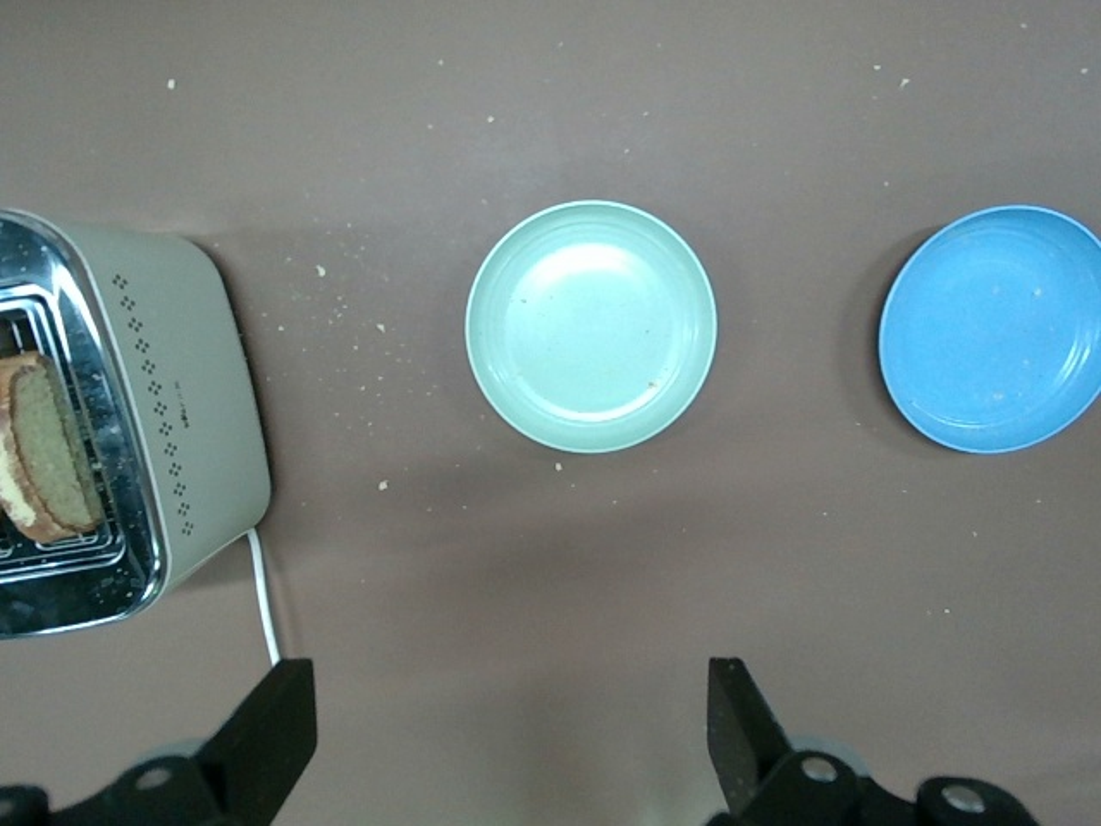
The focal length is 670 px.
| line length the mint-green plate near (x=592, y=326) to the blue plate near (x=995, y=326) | 33cm |
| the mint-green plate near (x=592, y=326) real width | 20cm |
